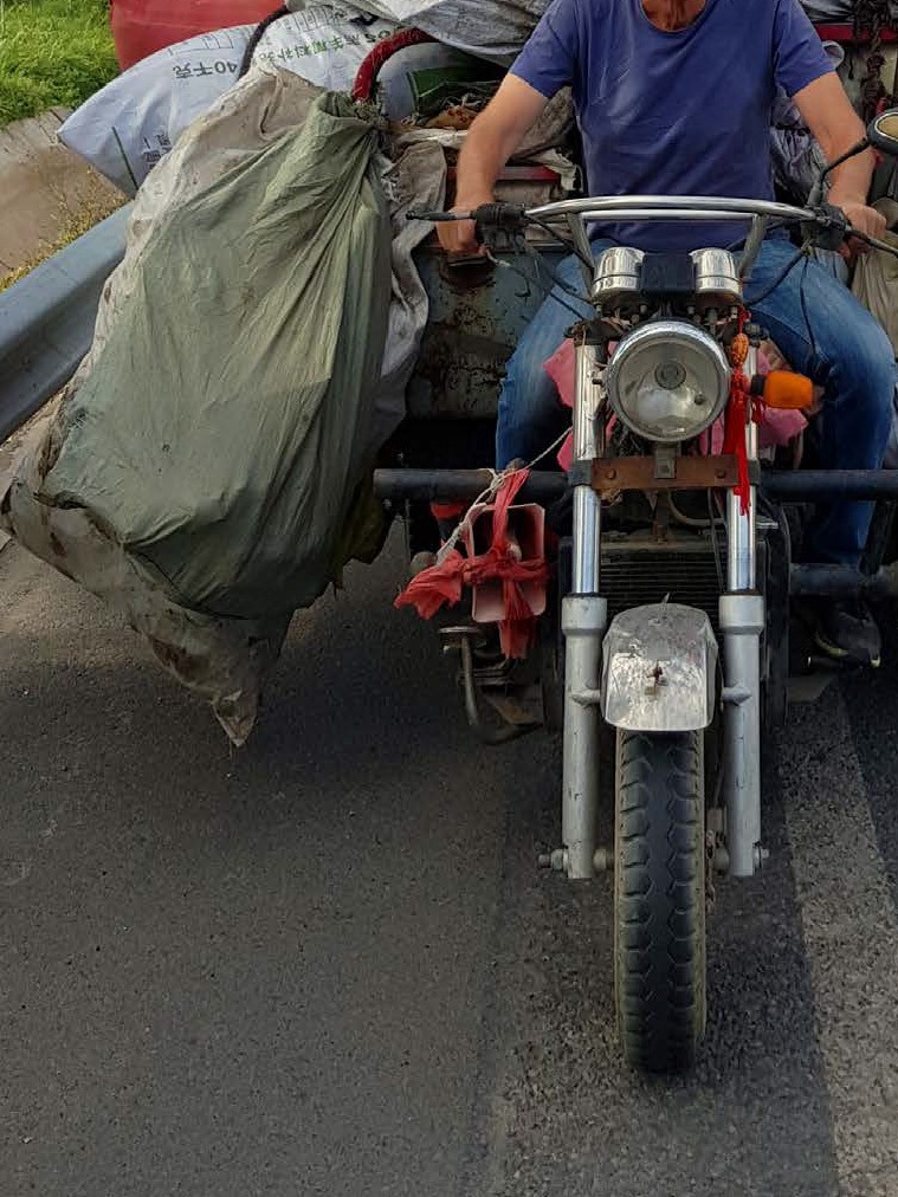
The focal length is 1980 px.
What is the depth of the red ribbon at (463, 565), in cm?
345.9
